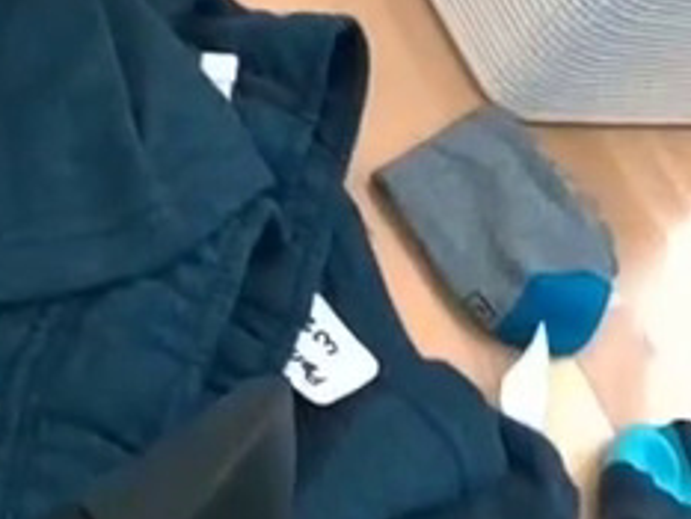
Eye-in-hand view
In this picture, how far from the camera is pixel 579,19?
A) 38.3 centimetres
B) 70.3 centimetres
C) 129.0 centimetres
D) 236.9 centimetres
=> A)
distance from camera to pixel 413,262?
A) 34.7 centimetres
B) 138.9 centimetres
C) 278.1 centimetres
D) 69.4 centimetres
=> A)
Pixel 84,43 is how far from the camera?
A) 25.6 centimetres
B) 46.8 centimetres
C) 85.4 centimetres
=> A)
Going by depth from the camera, is pixel 502,170 the nearer one relative to pixel 126,247?
A) No
B) Yes
=> A)
distance camera pixel 87,1
A) 16.4 centimetres
B) 26.4 centimetres
=> B)
